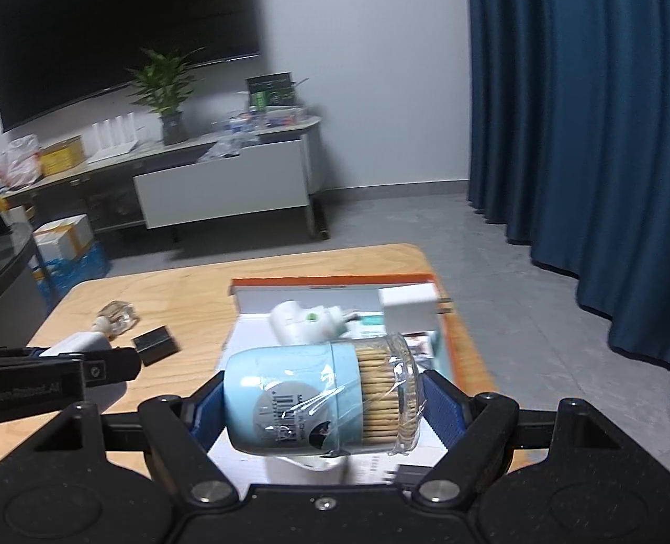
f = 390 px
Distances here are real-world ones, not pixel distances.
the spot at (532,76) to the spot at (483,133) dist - 406 millimeters.
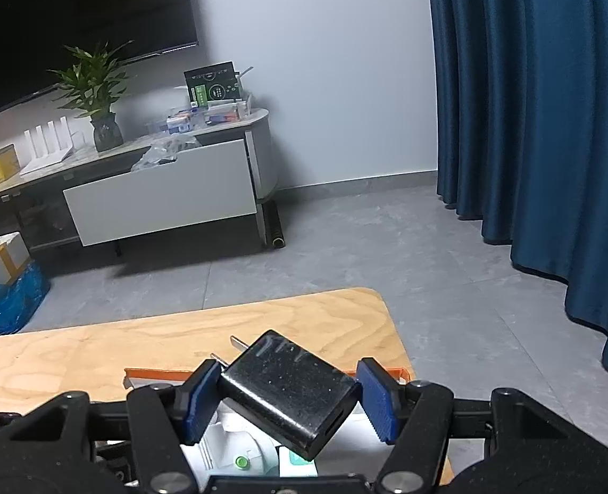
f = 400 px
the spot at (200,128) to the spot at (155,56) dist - 429 millimeters.
